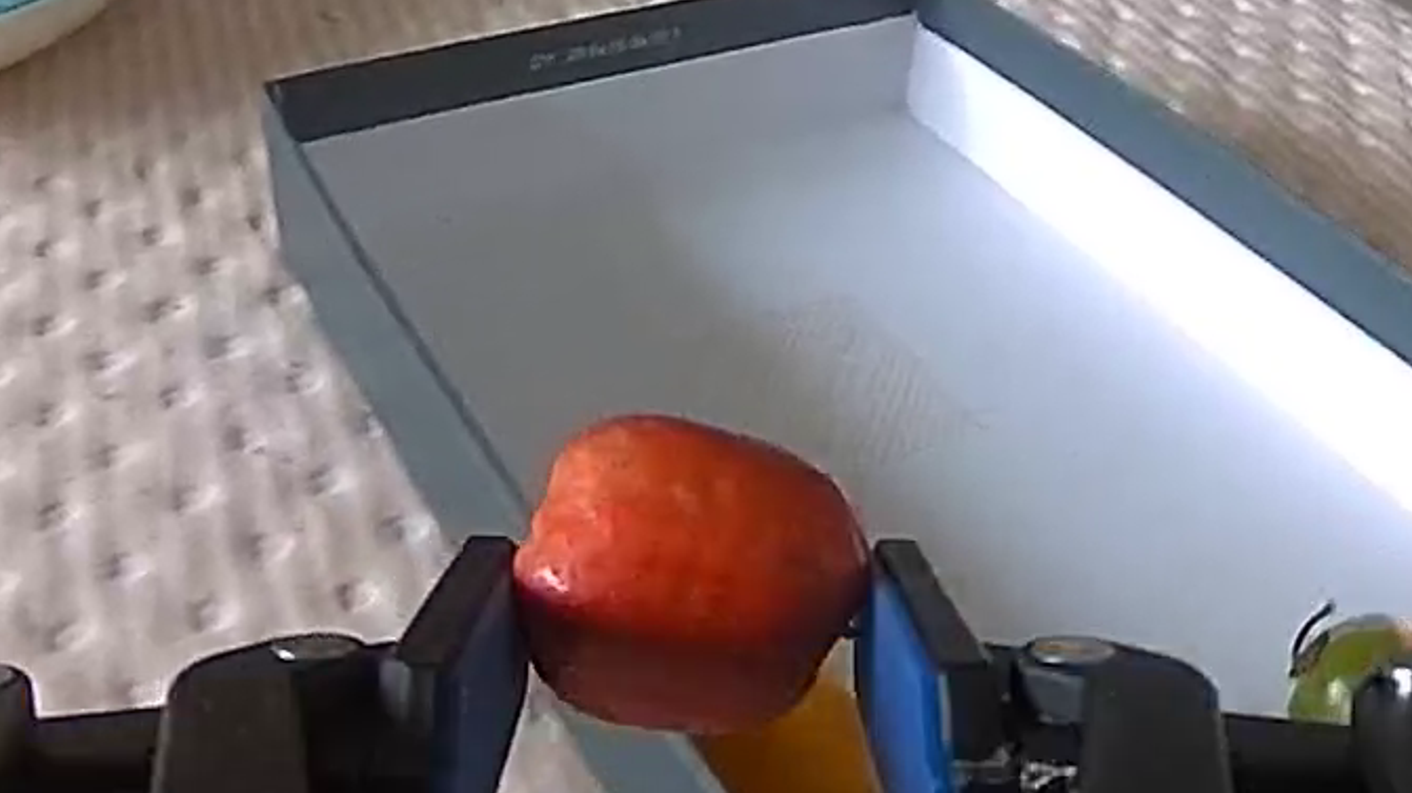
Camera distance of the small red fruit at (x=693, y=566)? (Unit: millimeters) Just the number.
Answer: 139
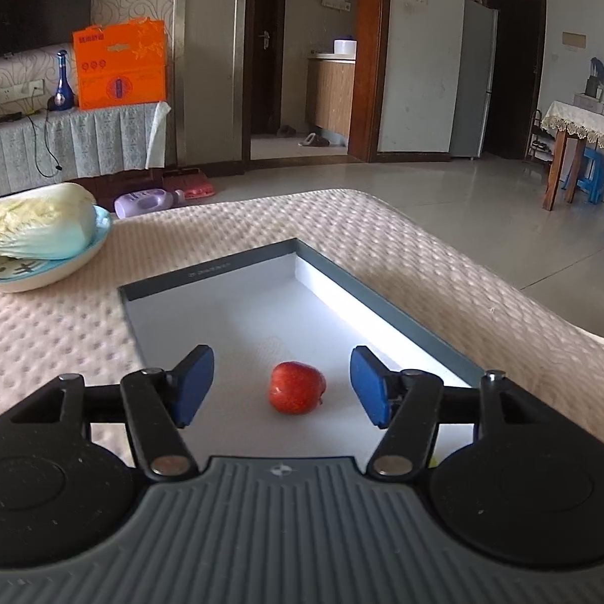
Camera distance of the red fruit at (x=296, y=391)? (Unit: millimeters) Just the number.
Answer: 214
